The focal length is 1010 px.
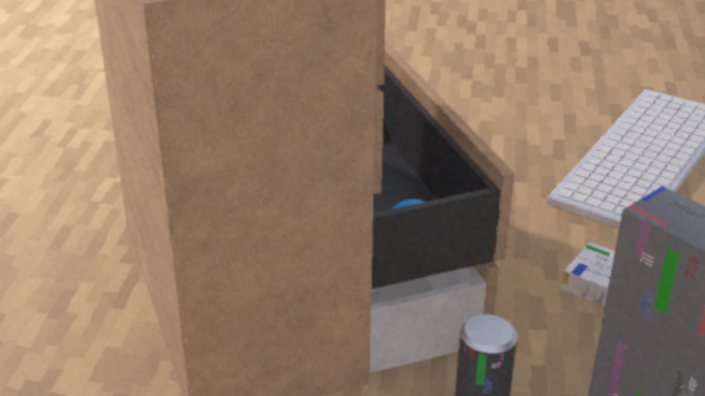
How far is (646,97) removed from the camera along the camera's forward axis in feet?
5.23

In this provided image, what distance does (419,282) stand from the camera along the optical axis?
48.51 inches

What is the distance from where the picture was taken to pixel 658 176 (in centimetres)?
141.7

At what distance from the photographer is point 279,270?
0.97 metres

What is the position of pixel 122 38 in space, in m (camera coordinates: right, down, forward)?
(-0.222, -0.155, 0.957)

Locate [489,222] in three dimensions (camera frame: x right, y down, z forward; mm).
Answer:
(138, 24, 1049)

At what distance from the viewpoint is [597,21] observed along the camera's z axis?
1865mm

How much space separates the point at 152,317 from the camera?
3.882ft

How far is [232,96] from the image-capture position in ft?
2.78

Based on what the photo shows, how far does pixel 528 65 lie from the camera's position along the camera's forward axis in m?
1.72

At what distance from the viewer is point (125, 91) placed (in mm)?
1026
